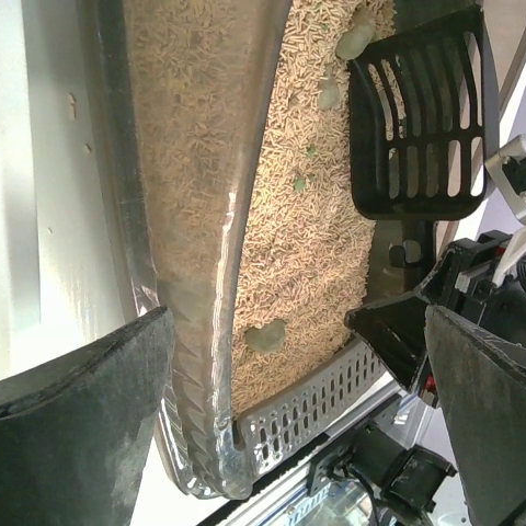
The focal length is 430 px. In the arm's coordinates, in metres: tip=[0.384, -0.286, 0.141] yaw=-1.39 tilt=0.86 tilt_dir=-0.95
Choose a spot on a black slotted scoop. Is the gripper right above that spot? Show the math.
Black slotted scoop: pixel (424, 103)
Spot straight below the gripper: (240, 282)
Error right in the picture ≈ 0.167 m
Error up in the picture ≈ 0.042 m
Picture right, in the arm's axes = (cos(yaw), sin(yaw)) = (cos(-1.39), sin(-1.39)) = (0.180, -0.984)
Picture up, in the arm's axes = (-sin(yaw), cos(yaw)) = (0.984, 0.180)
Move = error right × picture right + error up × picture up = 0.167 × (0.180, -0.984) + 0.042 × (0.984, 0.180) = (0.071, -0.157) m
Goal = tip + move = (0.384, -0.286) + (0.071, -0.157) = (0.455, -0.443) m
Length of the move = √(0.071² + (-0.157)²) = 0.172 m
Lined up (within 0.02 m)? 0.172 ≥ 0.02, so no
